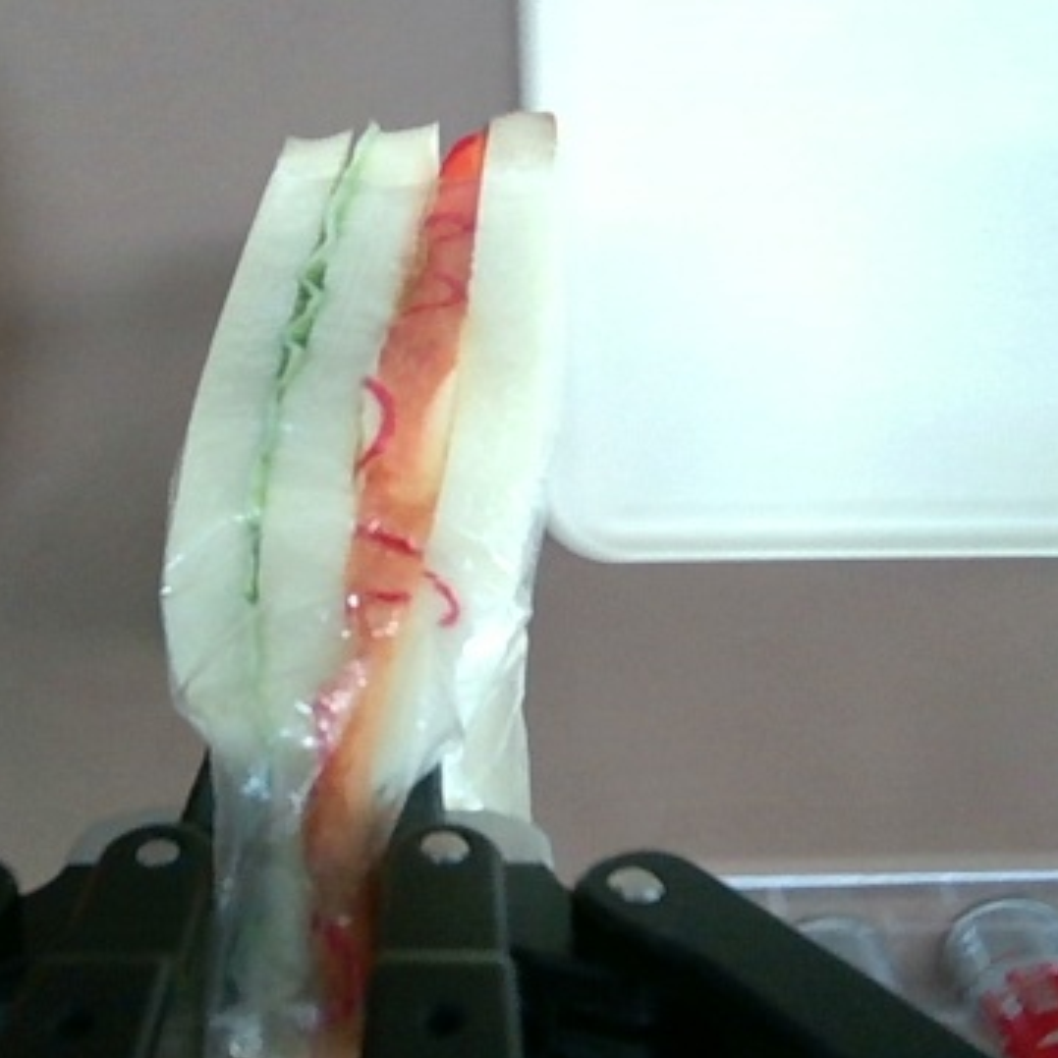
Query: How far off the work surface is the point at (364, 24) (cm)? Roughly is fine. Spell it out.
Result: zero centimetres
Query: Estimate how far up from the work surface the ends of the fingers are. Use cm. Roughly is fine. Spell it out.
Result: twenty-eight centimetres
